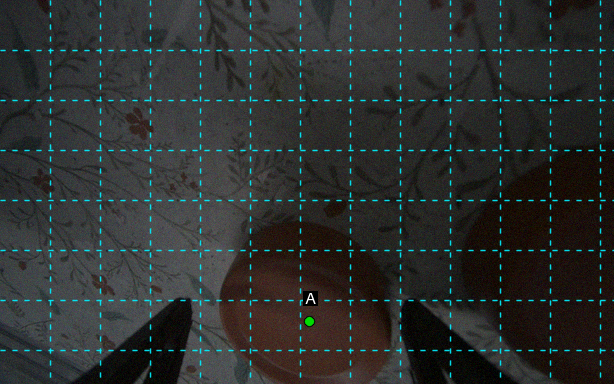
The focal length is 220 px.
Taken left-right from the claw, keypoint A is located 0.5 cm to the right.
